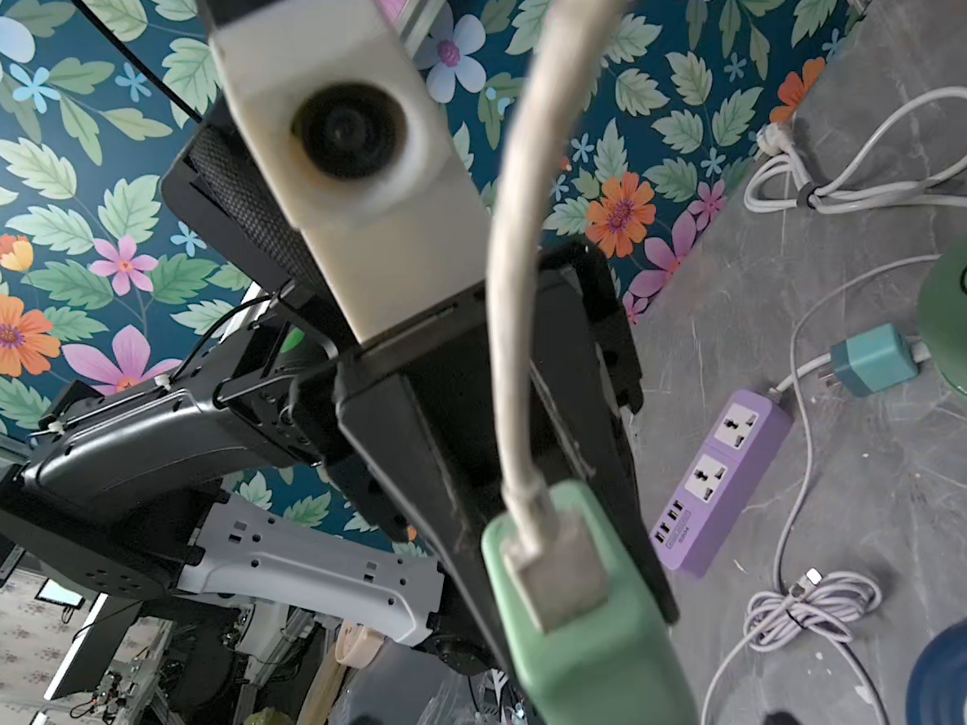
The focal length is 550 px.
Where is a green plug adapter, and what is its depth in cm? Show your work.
Location: (603, 679)
Opposite edges: (518, 675), (655, 600)
Size in the image = sqrt((655 - 518)**2 + (675 - 600)**2) = 156 px
Real size ~ 2.4 cm
Distance = focal length * real size / size in the image = 550 * 2.4 / 156 = 8.5 cm
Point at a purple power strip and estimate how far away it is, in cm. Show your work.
Location: (750, 431)
Opposite edges: (689, 466), (747, 500)
Size in the image = sqrt((747 - 689)**2 + (500 - 466)**2) = 67 px
Real size ~ 5.6 cm
Distance = focal length * real size / size in the image = 550 * 5.6 / 67 = 46.0 cm
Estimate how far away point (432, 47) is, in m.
0.597
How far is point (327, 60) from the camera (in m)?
0.092
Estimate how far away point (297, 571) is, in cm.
43.9
